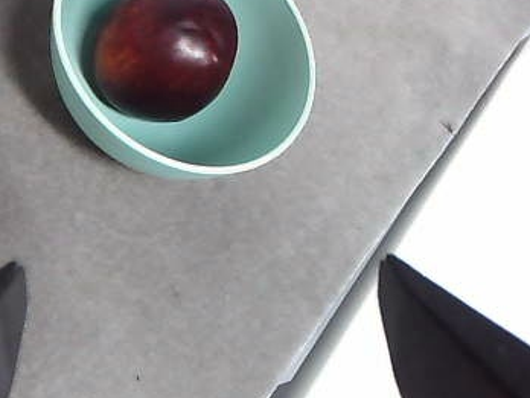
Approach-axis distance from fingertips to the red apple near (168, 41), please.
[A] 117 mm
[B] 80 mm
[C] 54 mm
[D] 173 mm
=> D
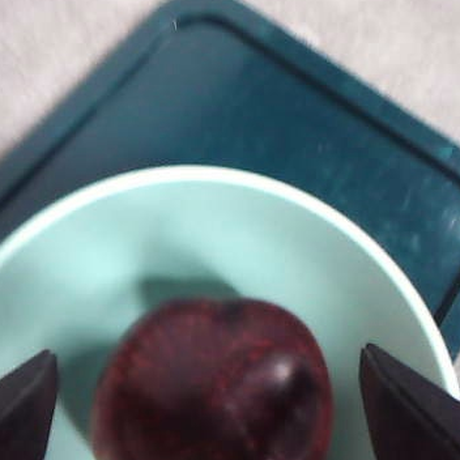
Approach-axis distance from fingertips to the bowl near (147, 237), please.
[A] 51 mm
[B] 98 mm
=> A
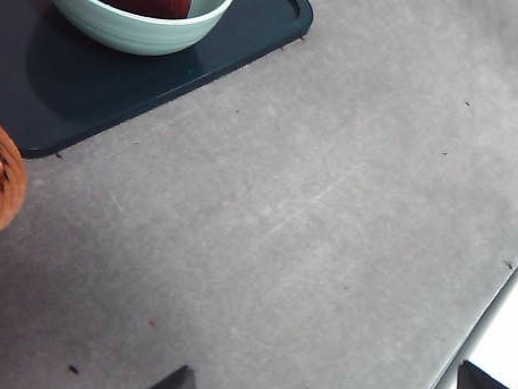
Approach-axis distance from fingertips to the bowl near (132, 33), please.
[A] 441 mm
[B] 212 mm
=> B
